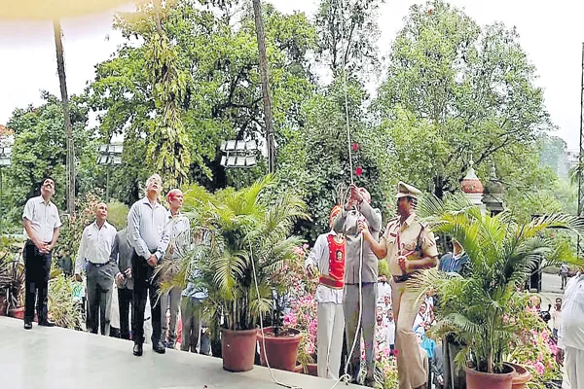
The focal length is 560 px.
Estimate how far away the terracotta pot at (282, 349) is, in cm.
344.1
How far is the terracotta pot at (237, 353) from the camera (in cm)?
334.8
